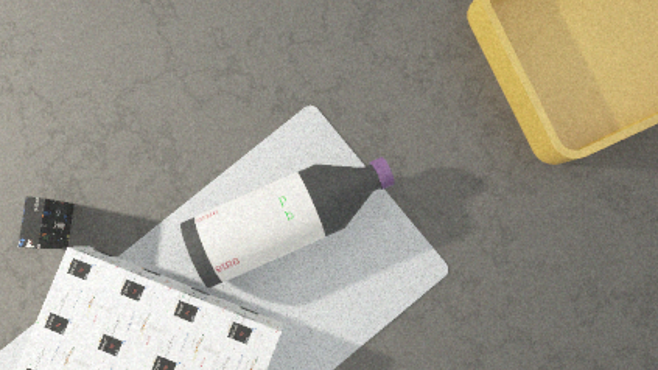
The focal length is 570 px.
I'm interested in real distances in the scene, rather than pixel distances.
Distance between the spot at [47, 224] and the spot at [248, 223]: 7 inches
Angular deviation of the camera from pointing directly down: 7°
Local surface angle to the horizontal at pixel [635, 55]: 0°
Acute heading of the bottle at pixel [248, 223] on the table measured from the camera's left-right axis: 24°
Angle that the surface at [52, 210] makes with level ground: 89°
